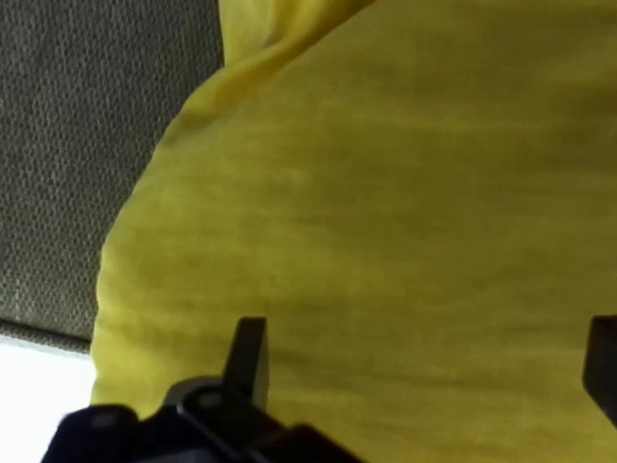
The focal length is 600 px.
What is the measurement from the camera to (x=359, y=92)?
183mm

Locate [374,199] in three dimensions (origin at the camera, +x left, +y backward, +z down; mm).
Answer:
(-20, -180, -9)

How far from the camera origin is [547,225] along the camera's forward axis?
0.580ft

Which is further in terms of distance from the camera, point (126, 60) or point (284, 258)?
point (126, 60)

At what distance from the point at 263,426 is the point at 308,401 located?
0.073m

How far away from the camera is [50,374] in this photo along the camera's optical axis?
0.361 meters

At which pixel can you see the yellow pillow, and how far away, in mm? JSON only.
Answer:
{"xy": [444, 182], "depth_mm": 181}

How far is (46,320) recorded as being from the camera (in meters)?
0.318

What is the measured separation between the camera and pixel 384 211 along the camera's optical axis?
0.180 metres

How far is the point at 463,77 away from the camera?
0.603 feet

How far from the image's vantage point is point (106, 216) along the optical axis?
30.8cm

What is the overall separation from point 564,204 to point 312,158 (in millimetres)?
76

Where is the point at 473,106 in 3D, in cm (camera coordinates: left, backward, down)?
(-5.0, -18.2, -3.8)

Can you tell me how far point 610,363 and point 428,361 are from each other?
0.049 meters

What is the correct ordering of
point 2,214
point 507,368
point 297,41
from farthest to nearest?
point 2,214 > point 297,41 > point 507,368

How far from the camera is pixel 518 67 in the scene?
18.3 cm

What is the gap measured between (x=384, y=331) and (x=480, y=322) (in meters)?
0.028

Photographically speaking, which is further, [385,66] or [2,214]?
[2,214]
